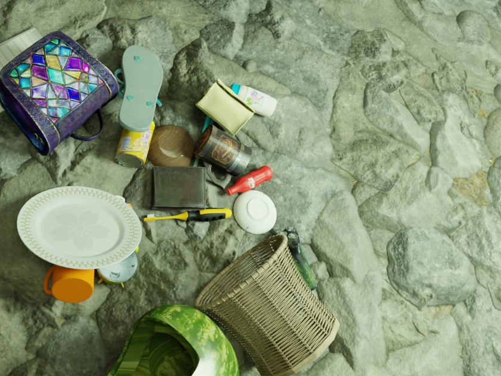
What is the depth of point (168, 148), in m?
1.221
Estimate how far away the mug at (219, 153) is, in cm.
122.9
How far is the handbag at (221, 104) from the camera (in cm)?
125.3
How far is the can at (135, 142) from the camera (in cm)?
119.9
